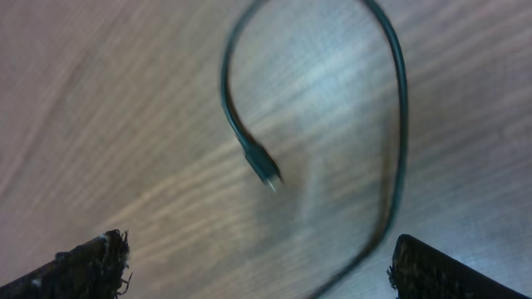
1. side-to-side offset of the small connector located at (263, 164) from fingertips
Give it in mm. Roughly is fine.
1 left
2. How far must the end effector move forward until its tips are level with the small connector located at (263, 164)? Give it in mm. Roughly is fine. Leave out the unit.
80
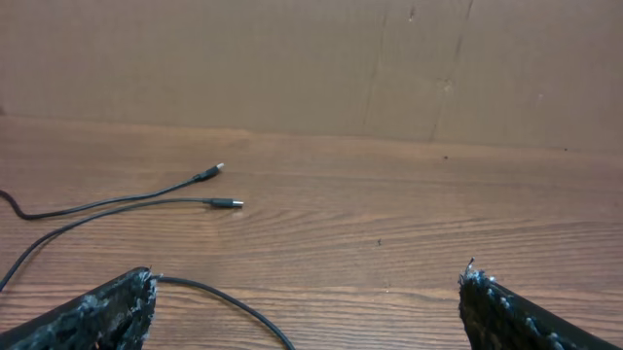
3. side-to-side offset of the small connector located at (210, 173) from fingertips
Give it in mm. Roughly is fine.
146 left
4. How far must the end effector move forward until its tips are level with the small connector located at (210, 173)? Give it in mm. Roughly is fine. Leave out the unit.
337
